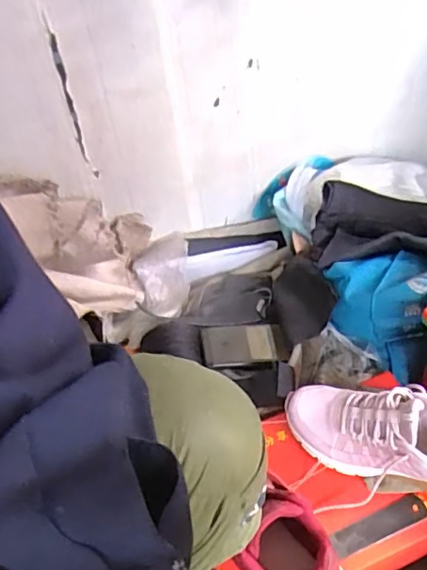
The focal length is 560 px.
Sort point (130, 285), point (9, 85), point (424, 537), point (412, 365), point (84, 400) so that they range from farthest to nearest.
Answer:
point (130, 285) → point (412, 365) → point (9, 85) → point (424, 537) → point (84, 400)

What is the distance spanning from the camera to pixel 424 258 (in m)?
0.676

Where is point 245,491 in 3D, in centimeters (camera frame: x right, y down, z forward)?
(2.1, 13.8, 35.8)

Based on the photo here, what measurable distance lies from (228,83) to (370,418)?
439mm

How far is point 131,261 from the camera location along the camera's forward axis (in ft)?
2.695

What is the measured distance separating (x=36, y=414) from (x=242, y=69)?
0.570 metres

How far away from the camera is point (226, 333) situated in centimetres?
77.0

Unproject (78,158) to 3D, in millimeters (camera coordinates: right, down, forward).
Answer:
(-154, -142, 718)

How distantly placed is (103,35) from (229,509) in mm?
500

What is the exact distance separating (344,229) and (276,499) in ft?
1.292

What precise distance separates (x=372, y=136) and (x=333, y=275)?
0.326 meters

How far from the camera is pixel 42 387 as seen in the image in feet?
0.945

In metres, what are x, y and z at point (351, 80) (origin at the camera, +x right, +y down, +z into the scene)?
(0.200, -0.284, 0.836)

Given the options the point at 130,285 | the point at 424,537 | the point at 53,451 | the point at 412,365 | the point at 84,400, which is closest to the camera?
the point at 53,451

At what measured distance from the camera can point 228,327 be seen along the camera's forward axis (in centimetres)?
77.3

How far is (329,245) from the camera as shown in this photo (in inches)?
29.66

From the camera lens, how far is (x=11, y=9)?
0.594m

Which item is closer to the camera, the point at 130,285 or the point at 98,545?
the point at 98,545

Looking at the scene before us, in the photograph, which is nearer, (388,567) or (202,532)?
(202,532)

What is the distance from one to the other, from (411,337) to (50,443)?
543 mm

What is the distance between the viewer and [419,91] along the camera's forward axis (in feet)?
2.818

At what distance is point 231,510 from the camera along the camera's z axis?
13.99 inches

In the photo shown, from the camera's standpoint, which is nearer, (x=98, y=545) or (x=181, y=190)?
(x=98, y=545)
